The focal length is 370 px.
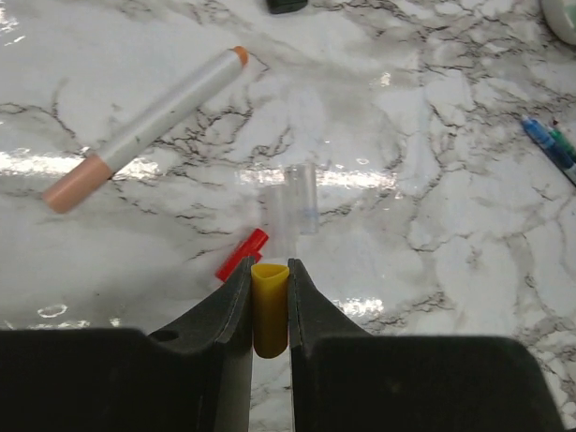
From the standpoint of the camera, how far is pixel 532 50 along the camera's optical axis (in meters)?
0.287

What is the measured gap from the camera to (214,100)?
0.648 ft

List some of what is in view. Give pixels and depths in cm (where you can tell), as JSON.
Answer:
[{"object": "loose yellow cap", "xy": [270, 307], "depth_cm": 11.7}, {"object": "tabletop", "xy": [427, 143], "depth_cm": 24.8}, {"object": "red cap", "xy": [241, 254]}]

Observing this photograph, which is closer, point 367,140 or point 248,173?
point 248,173

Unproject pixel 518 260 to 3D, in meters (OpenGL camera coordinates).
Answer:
(0.177, -0.034, -0.277)

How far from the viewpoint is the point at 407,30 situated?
0.244m

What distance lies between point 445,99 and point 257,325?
0.704 feet

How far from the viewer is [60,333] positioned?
0.035 meters

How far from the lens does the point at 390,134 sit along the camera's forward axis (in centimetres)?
23.7

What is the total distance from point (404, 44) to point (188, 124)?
0.502 ft

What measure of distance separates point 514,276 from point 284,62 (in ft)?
0.754

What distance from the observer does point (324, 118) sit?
0.725ft

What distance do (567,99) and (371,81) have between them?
19.0 centimetres

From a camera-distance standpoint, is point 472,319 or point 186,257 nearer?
point 186,257

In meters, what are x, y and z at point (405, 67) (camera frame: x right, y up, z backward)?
(0.078, 0.098, -0.243)

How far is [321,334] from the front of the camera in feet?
0.253

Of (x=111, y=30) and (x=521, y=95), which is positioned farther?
(x=521, y=95)

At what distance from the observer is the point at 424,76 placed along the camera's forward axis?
24.9 centimetres
